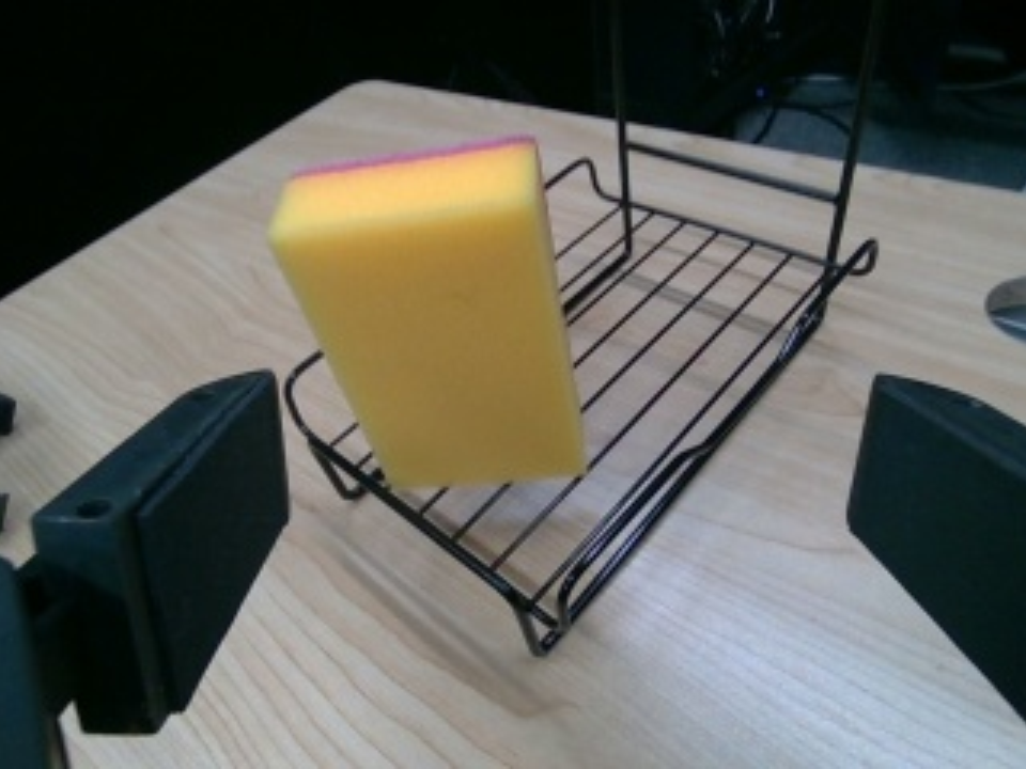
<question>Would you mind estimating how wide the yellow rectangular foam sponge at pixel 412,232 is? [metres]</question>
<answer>The yellow rectangular foam sponge at pixel 412,232: about 0.067 m.</answer>
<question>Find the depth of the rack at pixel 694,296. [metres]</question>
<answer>Depth: 0.340 m.</answer>
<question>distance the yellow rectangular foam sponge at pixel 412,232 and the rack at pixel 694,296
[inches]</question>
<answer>roughly 8.1 in</answer>
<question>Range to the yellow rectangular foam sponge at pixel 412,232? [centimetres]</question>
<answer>Somewhere near 16.9 cm.</answer>
